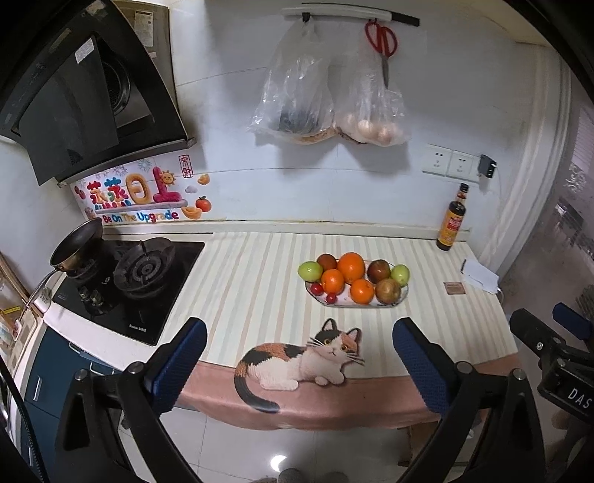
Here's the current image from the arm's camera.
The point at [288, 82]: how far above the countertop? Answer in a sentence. Its height is 489 millimetres.
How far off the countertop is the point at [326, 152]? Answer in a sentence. It's 287 millimetres up.
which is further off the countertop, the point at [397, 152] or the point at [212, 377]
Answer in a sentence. The point at [397, 152] is higher.
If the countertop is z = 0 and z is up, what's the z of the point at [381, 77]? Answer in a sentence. It's 514 millimetres up.
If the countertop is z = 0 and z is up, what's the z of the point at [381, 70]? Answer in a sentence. It's 533 millimetres up.
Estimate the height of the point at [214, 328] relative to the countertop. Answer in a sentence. It's 0 millimetres up.
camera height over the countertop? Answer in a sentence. The camera is at 484 millimetres.
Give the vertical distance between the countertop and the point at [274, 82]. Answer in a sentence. It's 490 millimetres up.
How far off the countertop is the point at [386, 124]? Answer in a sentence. It's 401 millimetres up.
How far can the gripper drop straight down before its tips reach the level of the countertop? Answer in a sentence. I'd estimate 371 millimetres.
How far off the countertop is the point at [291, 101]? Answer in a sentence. It's 445 millimetres up.
